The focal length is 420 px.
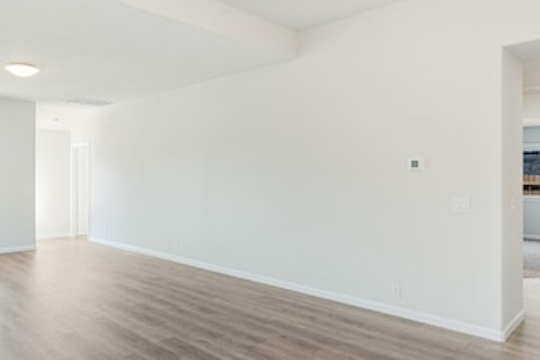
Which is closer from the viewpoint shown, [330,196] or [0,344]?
[0,344]

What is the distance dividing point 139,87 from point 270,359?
454 cm

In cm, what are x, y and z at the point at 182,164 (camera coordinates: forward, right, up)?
(641, -139, 24)

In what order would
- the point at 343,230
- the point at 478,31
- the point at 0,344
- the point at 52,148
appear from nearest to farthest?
the point at 0,344 → the point at 478,31 → the point at 343,230 → the point at 52,148

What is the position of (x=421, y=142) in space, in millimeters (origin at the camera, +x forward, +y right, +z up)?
(4201, 1382, 362)

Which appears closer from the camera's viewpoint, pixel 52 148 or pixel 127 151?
pixel 127 151

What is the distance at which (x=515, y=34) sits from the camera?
12.2ft

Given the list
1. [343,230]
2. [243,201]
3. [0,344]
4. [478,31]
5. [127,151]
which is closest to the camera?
[0,344]

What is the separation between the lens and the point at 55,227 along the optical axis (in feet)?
29.8

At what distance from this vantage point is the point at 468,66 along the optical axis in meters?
3.94

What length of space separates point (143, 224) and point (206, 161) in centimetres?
193

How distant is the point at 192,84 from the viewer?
6.16 meters

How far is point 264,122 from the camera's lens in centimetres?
538

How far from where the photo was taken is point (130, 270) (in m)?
5.83

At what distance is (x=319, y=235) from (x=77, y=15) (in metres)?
3.32

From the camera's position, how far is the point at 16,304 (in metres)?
4.17

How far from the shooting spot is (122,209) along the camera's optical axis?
7.46 m

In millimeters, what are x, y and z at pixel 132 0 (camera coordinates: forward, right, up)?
(3229, -1117, 1442)

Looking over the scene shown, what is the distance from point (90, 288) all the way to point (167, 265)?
56.9 inches

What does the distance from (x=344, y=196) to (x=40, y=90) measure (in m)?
4.88

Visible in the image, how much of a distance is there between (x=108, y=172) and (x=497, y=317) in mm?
6455

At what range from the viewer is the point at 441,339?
12.5 feet

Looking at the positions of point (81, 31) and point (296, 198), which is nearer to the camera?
point (81, 31)
